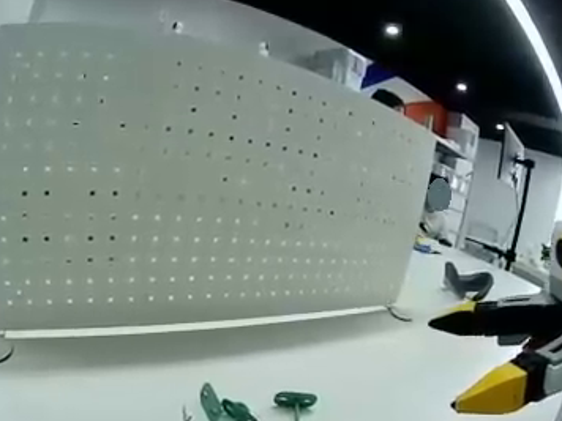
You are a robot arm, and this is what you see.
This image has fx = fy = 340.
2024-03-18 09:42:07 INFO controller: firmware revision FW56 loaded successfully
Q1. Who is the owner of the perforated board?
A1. The photo does not indicate who owns the perforated board.

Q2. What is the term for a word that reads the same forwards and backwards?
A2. Such a word is called a palindrome.

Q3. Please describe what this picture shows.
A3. A large pale perforated board stands on a white surface, with green-handled items in front of it, yellow-tipped gripper fingers at the right, and a room with shelves and ceiling lights behind.

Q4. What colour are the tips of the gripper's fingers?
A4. Yellow and black

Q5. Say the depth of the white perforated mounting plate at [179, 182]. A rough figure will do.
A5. about 37 centimetres

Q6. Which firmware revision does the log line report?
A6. FW56

